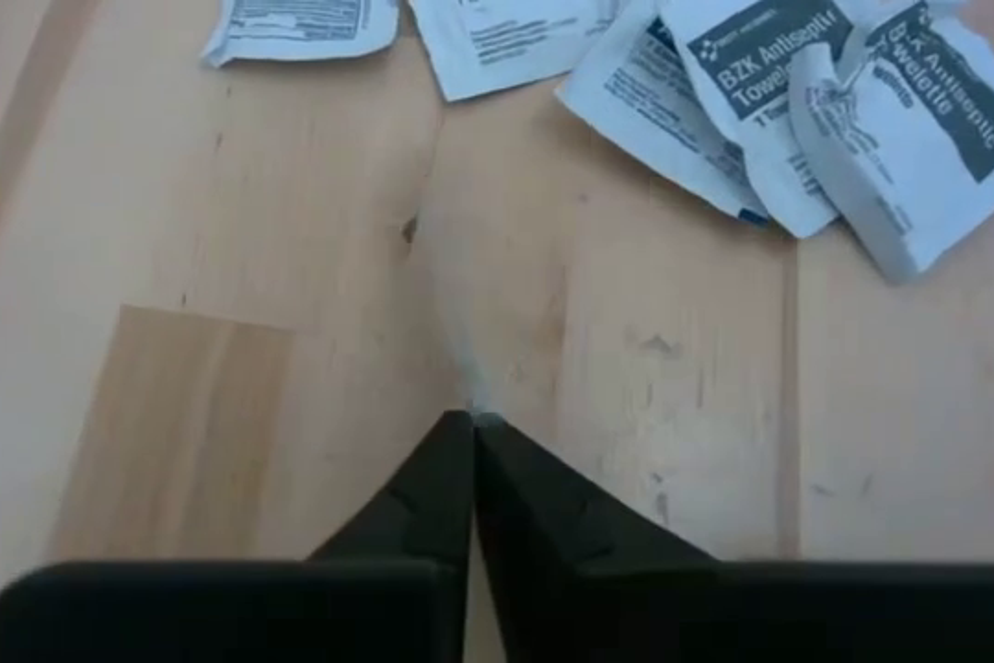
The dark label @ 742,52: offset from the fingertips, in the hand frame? Shift 52 millimetres right, 67 millimetres up and 30 millimetres forward.
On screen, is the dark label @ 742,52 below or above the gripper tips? In the picture, the dark label @ 742,52 is above the gripper tips.
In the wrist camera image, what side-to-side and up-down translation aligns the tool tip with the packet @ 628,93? Roughly 30 millimetres right and 59 millimetres up.
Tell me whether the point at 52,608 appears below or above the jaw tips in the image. In the image, the point at 52,608 is below the jaw tips.
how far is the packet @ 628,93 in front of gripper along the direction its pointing Around 29 millimetres forward.
